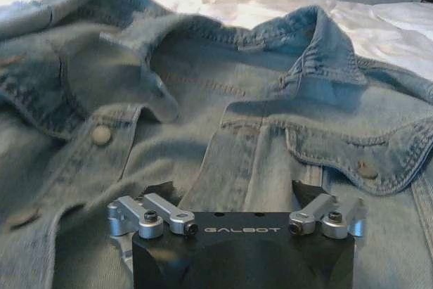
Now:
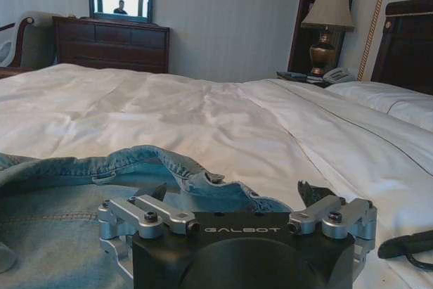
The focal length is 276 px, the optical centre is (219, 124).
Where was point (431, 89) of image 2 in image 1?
out of view
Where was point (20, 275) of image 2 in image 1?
[188, 126]
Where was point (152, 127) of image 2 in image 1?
hidden
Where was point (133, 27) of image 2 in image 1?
out of view
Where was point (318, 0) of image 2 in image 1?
out of view
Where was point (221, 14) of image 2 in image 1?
out of view
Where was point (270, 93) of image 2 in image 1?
[420, 15]
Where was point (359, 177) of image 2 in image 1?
out of view
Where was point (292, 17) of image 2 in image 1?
out of view
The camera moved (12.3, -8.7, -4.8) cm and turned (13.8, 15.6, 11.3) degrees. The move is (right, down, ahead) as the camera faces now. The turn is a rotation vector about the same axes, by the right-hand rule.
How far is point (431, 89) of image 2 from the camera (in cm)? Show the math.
Match in image 1: out of view, so can't triangulate
Depth ≈ 152.8 cm
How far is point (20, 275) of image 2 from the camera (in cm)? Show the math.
Match in image 1: (188, 126)
Lens distortion: small
Without the rotation = (188, 126) rotated by (-13.8, -15.6, -11.3) degrees = (113, 211)
Disparity in x = 113 − 20 = 93 px
Pixels from centre = 113 − 219 = -106 px
Depth = (focal length × move right − pixels from centre × move ahead) / disparity = (276 × 12.3 − (-106) × (-4.8)) / 93 = (3394.8 − 508.8) / 93 = 2886 / 93 = 31.0 cm
